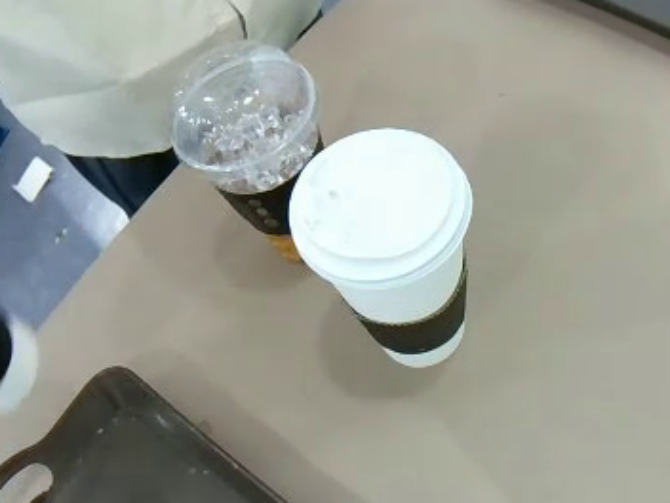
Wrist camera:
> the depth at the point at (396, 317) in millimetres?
around 367 mm
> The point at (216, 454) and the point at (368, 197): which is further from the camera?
the point at (216, 454)
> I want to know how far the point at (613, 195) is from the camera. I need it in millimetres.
around 485 mm
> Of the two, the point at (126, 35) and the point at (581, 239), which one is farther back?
the point at (126, 35)
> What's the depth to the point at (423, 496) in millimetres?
around 417 mm
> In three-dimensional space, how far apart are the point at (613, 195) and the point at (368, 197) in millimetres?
around 247 mm
